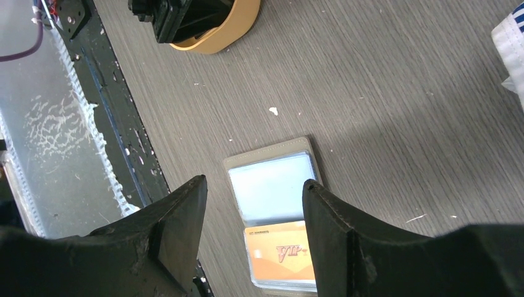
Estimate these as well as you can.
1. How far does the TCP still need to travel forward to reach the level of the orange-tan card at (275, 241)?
It's 19 millimetres.
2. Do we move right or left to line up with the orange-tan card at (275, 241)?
Going by the photo, right.
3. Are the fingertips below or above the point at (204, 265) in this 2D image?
The fingertips appear above the point at (204, 265) in the 2D image.
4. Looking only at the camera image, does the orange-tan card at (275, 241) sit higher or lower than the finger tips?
The orange-tan card at (275, 241) is lower in the camera image.
